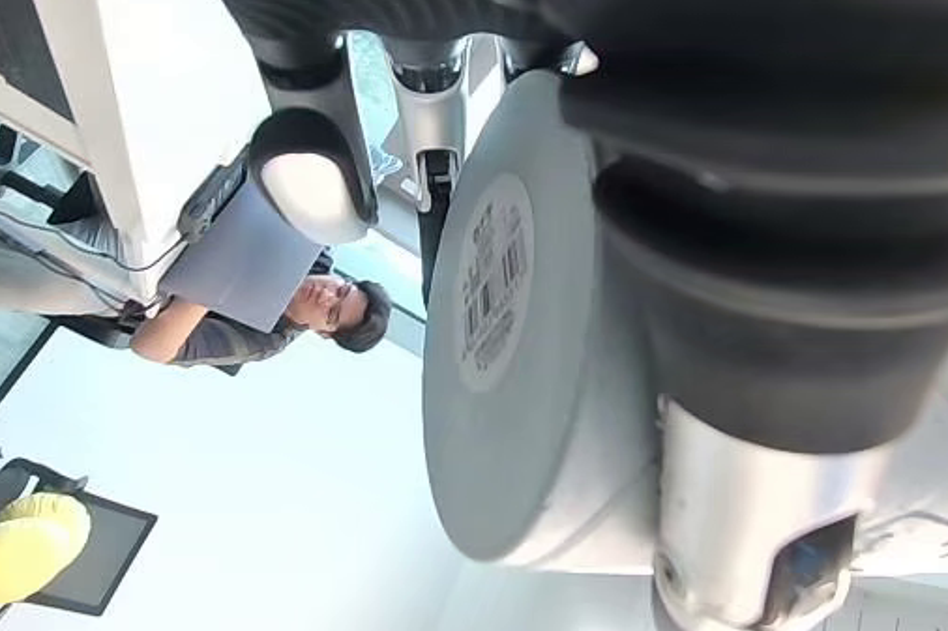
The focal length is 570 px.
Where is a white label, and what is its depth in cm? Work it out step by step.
Location: (501, 234)
Opposite edges: (481, 390), (505, 175)
Size in pixels = √((505 - 481)² + (390 - 175)²) = 216 px
Physical size ≈ 4.5 cm
Distance from the camera = focal length · physical size / size in pixels = 570 · 4.5 / 216 = 11.9 cm
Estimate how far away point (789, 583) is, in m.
0.080
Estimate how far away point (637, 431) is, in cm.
8.5
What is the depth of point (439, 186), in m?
0.170
